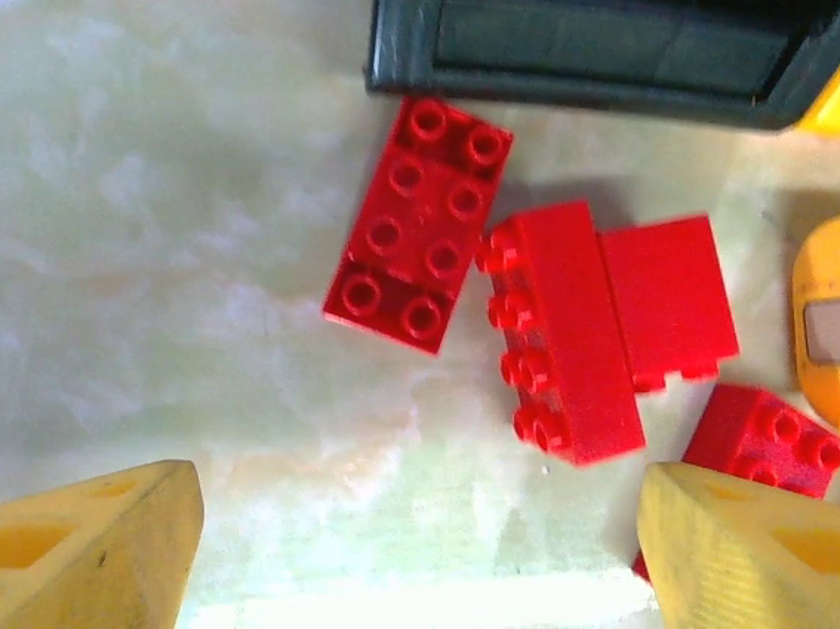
What is the distance that the fingertips are from the small red lego at column 753, row 437?
A: 5 centimeters
B: 12 centimeters
B
